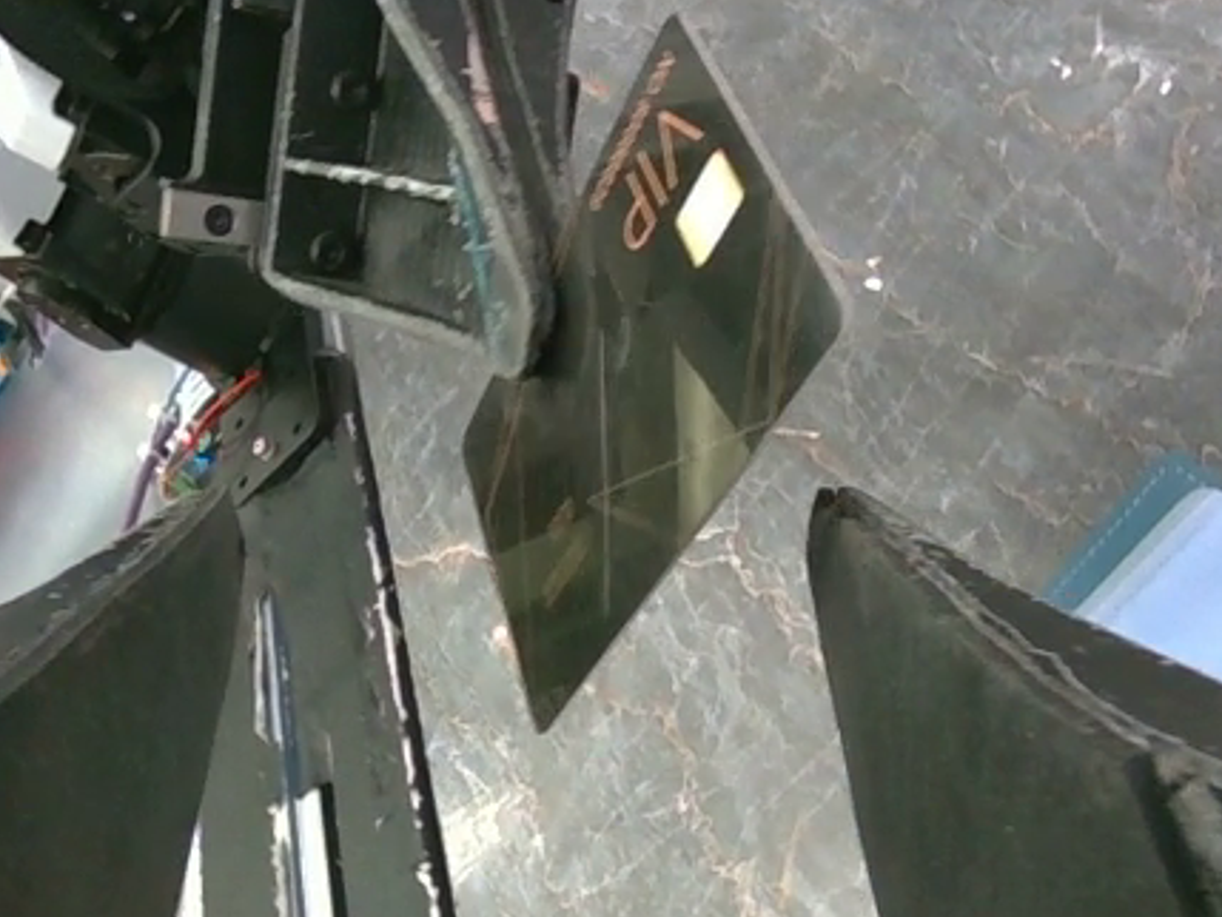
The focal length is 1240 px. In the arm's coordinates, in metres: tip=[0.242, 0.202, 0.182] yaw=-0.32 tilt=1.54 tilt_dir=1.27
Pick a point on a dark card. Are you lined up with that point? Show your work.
Dark card: pixel (613, 442)
Where the gripper would land if lowered vertically: (603, 558)
Error right in the image ≈ 0.006 m
Error up in the image ≈ 0.014 m
Image right, in the arm's axes = (cos(yaw), sin(yaw)) = (cos(-0.32), sin(-0.32)) = (0.949, -0.315)
Image up, in the arm's axes = (-sin(yaw), cos(yaw)) = (0.315, 0.949)
Move = error right × image right + error up × image up = 0.006 × (0.949, -0.315) + 0.014 × (0.315, 0.949) = (0.010, 0.011) m
New position = tip + move = (0.242, 0.202) + (0.010, 0.011) = (0.252, 0.213) m
Length of the move = √(0.010² + 0.011²) = 0.015 m
Lined up (within 0.02 m)? 0.015 < 0.02, so yes
